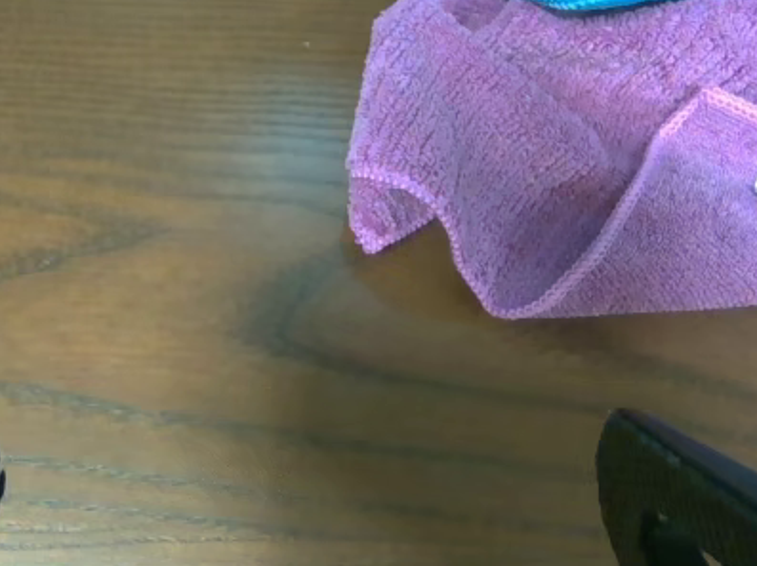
> Give the depth of the cloth at (574, 132) relative to the camera.
about 217mm
> Left or right of the gripper: the cloth at (574, 132)?
right
> For alignment with the cloth at (574, 132), how much vertical motion in the tool frame does the gripper need?
up 13mm
